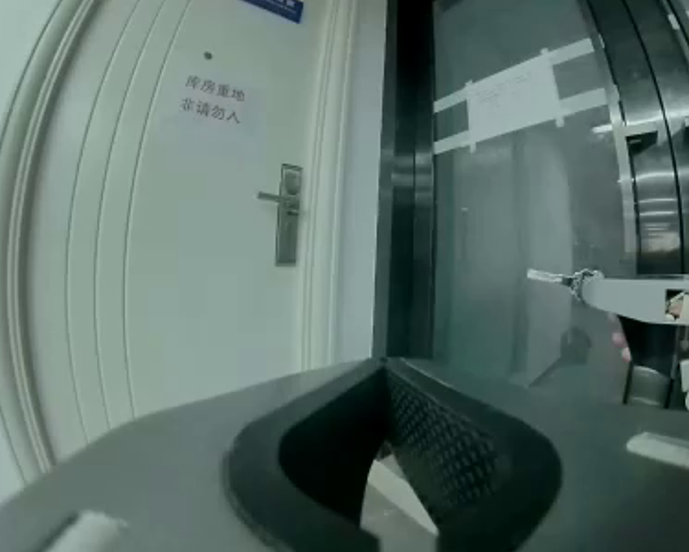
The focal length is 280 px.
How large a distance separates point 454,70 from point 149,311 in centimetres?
133.3

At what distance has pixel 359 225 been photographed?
39.60 inches

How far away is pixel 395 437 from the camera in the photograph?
10.4cm

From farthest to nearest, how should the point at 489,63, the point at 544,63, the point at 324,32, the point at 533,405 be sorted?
the point at 324,32 → the point at 489,63 → the point at 544,63 → the point at 533,405

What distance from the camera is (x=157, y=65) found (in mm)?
607

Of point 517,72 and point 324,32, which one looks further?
point 324,32

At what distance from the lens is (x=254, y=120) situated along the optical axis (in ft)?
2.603

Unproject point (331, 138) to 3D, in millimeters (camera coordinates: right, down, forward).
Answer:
(-55, -476, 895)

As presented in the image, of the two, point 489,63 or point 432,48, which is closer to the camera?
point 489,63

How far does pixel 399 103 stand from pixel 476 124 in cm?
34.1

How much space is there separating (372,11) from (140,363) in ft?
5.362

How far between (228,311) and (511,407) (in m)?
0.862

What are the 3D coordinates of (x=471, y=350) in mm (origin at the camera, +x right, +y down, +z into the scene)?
(413, 260, 865)

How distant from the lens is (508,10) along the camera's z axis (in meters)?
0.610

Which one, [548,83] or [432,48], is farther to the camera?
[432,48]

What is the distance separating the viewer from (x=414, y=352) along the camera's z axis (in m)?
1.067

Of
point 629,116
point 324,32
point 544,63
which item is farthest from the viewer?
point 324,32

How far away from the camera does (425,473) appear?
87 millimetres

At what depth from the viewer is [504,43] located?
655 mm

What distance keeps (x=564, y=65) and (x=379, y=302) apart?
1030 millimetres

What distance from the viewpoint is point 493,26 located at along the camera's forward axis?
2.209ft

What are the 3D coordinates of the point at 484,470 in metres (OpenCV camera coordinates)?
(0.033, 0.051, 0.059)

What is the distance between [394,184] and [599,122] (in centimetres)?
70.8
